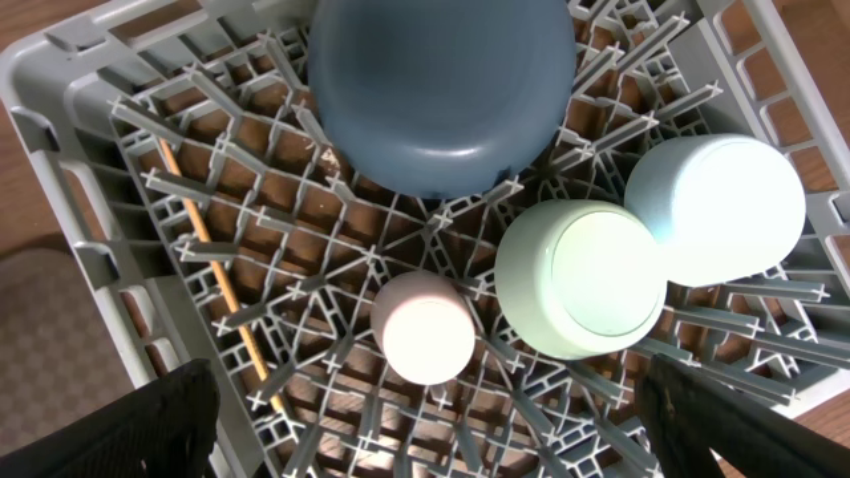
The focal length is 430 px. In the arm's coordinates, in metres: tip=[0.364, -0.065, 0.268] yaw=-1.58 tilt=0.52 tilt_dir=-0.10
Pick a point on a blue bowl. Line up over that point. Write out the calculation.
Blue bowl: pixel (441, 73)
Where the gripper would land: (408, 319)
Error right in the image ≈ 0.021 m
Error up in the image ≈ 0.157 m
Image right, in the arm's axes = (cos(yaw), sin(yaw)) = (cos(-1.58), sin(-1.58)) = (-0.009, -1.000)
Image up, in the arm's axes = (-sin(yaw), cos(yaw)) = (1.000, -0.009)
Move = error right × image right + error up × image up = 0.021 × (-0.009, -1.000) + 0.157 × (1.000, -0.009) = (0.157, -0.022) m
Target = tip + move = (0.364, -0.065) + (0.157, -0.022) = (0.521, -0.087) m
Length of the move = √(0.157² + (-0.022)²) = 0.159 m
Already lined up (within 0.02 m)? 0.159 ≥ 0.02, so no
